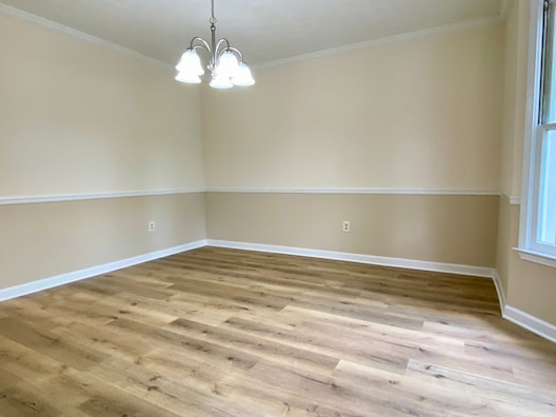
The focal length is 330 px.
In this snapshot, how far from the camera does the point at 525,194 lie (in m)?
2.15

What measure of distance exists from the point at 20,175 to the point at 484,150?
439 centimetres

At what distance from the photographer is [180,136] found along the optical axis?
458 cm

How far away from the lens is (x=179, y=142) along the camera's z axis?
457 centimetres

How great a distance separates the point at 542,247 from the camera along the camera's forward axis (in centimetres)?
211

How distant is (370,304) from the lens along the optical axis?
105 inches

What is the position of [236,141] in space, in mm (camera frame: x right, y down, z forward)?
(-584, -951, 4645)

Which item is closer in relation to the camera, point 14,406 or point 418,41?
point 14,406

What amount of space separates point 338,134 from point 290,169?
2.56 feet

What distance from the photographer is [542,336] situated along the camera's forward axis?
2.07 meters

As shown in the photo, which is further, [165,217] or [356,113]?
[165,217]

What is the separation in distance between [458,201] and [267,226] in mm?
2363

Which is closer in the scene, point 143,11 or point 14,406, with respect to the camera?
point 14,406

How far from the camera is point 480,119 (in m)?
3.16

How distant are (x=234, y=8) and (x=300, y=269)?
2.67 m

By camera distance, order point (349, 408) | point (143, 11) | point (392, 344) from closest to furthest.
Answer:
1. point (349, 408)
2. point (392, 344)
3. point (143, 11)

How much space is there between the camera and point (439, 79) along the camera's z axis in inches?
130

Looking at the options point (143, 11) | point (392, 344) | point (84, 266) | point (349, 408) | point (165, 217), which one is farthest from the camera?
point (165, 217)

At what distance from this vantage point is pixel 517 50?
7.29ft

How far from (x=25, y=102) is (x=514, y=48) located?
4.14 meters

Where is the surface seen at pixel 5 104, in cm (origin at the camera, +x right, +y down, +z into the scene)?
(-237, -91, 292)

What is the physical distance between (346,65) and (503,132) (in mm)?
1799

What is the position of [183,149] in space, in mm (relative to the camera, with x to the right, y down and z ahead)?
(-1319, -841, 4637)
